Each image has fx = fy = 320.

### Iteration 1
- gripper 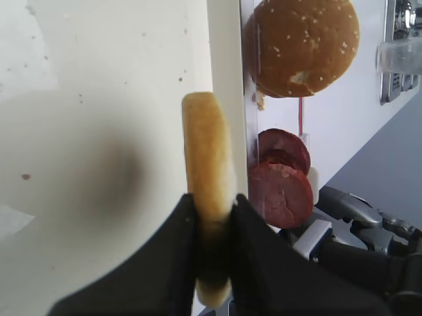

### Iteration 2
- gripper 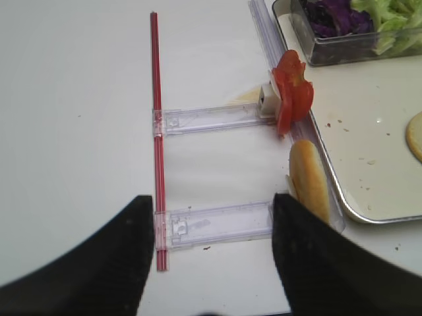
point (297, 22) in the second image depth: 18.8 inches
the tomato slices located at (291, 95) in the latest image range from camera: 14.5 inches
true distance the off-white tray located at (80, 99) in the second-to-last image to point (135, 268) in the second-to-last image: 4.9 inches
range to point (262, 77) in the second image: 17.6 inches
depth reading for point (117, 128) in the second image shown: 15.9 inches
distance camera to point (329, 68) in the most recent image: 17.7 inches
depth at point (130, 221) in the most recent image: 3.7 inches
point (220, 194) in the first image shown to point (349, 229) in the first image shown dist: 49.0 inches
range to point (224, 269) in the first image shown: 4.3 inches
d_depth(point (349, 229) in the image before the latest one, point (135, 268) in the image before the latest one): 44.4 inches
